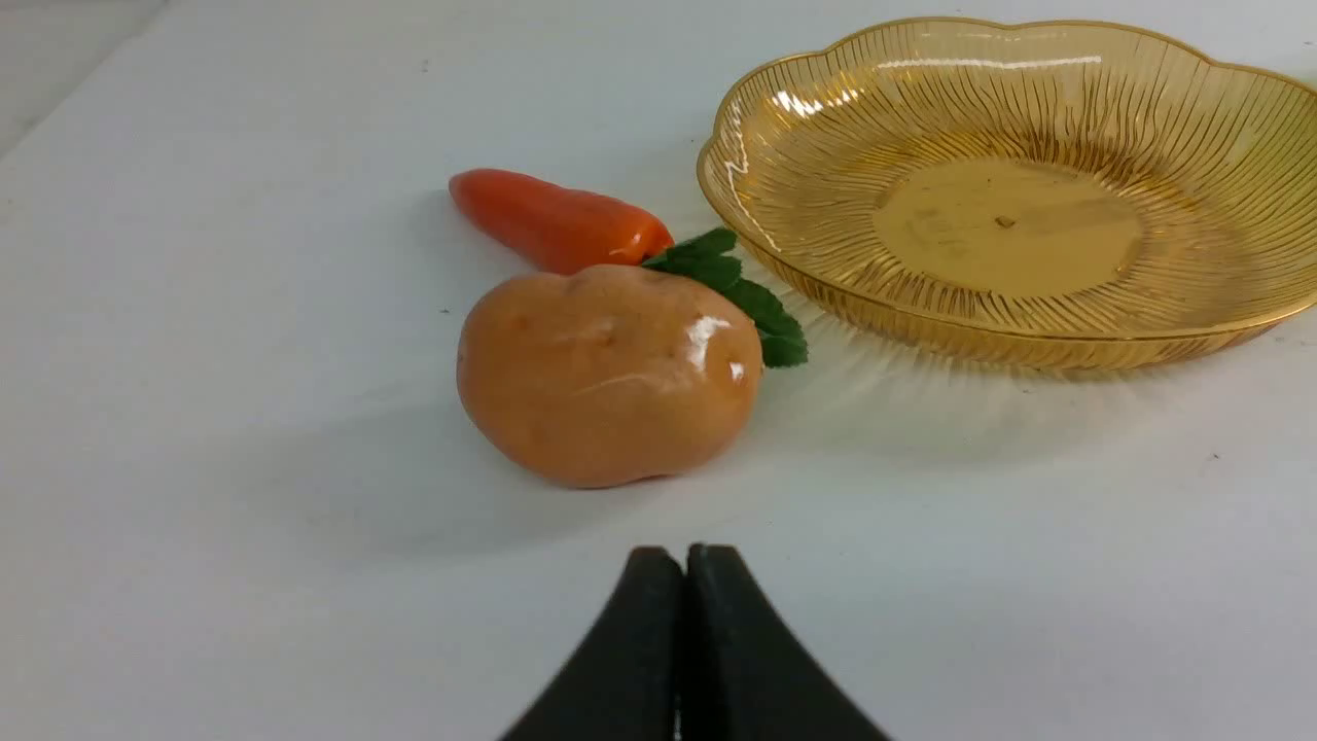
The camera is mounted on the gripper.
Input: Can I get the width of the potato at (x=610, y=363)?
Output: 9.0 centimetres
